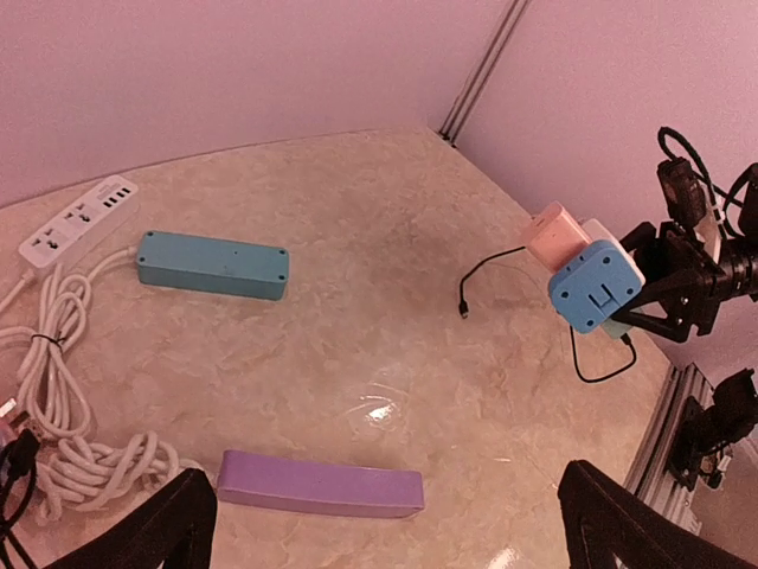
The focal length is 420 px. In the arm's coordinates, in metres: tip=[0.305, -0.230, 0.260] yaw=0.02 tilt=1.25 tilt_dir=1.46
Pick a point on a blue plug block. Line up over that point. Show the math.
Blue plug block: at (598, 281)
Where the gripper would land: (268, 567)
Gap right in the picture ≈ 0.182 m
Gap up in the picture ≈ 0.163 m
Picture right, in the arm's axes = (cos(yaw), sin(yaw)) = (cos(0.02), sin(0.02)) = (1.000, 0.020)
Picture up, in the arm's axes = (-sin(yaw), cos(yaw)) = (-0.020, 1.000)
Move = gap right × picture right + gap up × picture up = 0.182 × (1.000, 0.020) + 0.163 × (-0.020, 1.000) = (0.179, 0.167) m
Target = tip + move = (0.305, -0.230) + (0.179, 0.167) = (0.484, -0.063) m
Length of the move = √(0.179² + 0.167²) = 0.245 m
Already lined up (within 0.02 m)? 0.245 ≥ 0.02, so no
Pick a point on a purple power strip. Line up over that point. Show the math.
Purple power strip: at (258, 480)
Where the gripper would land: (268, 567)
Gap right in the picture ≈ -0.018 m
Gap up in the picture ≈ 0.057 m
Picture right, in the arm's axes = (cos(yaw), sin(yaw)) = (cos(0.02), sin(0.02)) = (1.000, 0.020)
Picture up, in the arm's axes = (-sin(yaw), cos(yaw)) = (-0.020, 1.000)
Move = gap right × picture right + gap up × picture up = -0.018 × (1.000, 0.020) + 0.057 × (-0.020, 1.000) = (-0.019, 0.057) m
Target = tip + move = (0.305, -0.230) + (-0.019, 0.057) = (0.286, -0.173) m
Length of the move = √((-0.019)² + 0.057²) = 0.060 m
Already lined up (within 0.02 m)? 0.060 ≥ 0.02, so no
